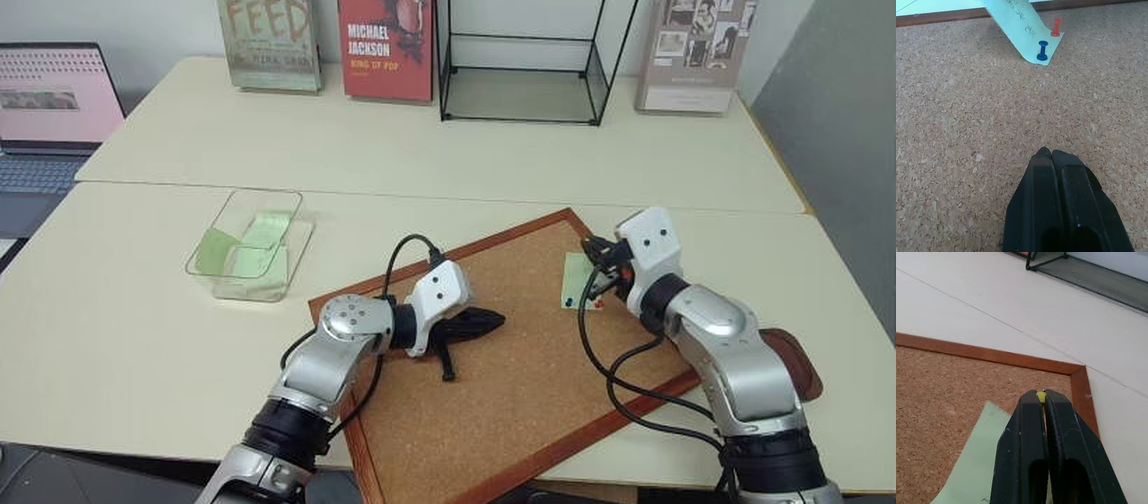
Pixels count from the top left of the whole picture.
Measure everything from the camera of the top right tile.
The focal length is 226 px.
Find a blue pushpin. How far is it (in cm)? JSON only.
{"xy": [1042, 51], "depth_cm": 15.6}
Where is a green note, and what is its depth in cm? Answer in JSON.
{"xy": [1021, 22], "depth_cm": 16.4}
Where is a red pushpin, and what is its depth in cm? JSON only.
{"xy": [1056, 25], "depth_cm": 17.6}
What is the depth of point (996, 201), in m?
0.094
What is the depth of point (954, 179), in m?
0.101
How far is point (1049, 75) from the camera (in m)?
0.148
